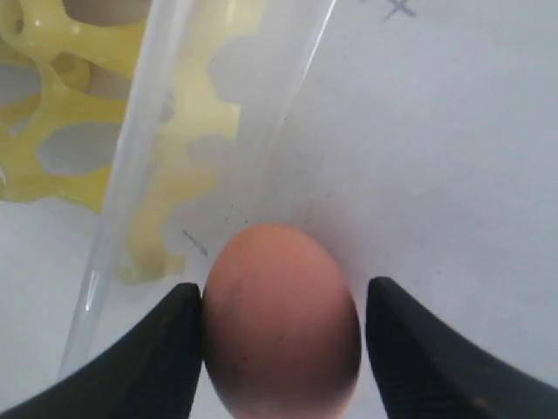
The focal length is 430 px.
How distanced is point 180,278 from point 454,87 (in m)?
0.118

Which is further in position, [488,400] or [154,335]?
[154,335]

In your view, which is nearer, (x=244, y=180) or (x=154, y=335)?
(x=154, y=335)

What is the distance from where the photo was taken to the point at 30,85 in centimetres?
17.5

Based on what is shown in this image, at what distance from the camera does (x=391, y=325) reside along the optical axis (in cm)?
9.6

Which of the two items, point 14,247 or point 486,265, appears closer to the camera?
point 486,265

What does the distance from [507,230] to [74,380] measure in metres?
0.106

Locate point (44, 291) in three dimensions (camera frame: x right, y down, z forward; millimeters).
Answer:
(-117, 50, 218)

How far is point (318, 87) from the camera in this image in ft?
0.426

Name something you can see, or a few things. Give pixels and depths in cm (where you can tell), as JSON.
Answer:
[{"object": "egg", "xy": [281, 319], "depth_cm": 9.9}, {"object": "box wall", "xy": [132, 175]}]

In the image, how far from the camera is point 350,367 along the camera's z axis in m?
0.104

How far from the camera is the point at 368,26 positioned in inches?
4.71

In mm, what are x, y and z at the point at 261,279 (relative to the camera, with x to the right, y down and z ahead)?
(-4, 21, 104)

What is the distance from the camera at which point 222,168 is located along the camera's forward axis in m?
0.147

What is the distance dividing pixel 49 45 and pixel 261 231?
73mm

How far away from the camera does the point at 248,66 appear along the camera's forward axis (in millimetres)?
133

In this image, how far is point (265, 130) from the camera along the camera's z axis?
14.0 cm

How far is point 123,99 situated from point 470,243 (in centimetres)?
11.4
